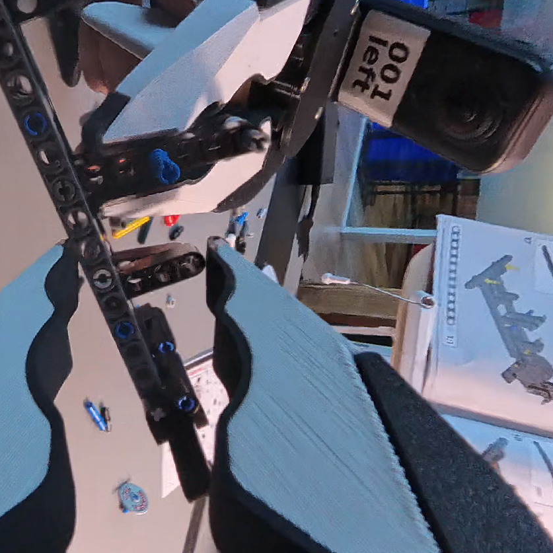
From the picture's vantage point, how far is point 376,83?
0.248m

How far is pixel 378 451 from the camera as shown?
0.082 meters

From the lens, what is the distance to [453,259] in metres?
0.568

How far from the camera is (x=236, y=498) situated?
7.0cm

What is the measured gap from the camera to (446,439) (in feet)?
0.282

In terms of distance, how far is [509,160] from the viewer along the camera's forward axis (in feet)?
0.755

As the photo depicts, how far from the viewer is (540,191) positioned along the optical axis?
15.081ft

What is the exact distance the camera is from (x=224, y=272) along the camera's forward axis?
120 mm

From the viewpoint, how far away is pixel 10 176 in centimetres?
22.8
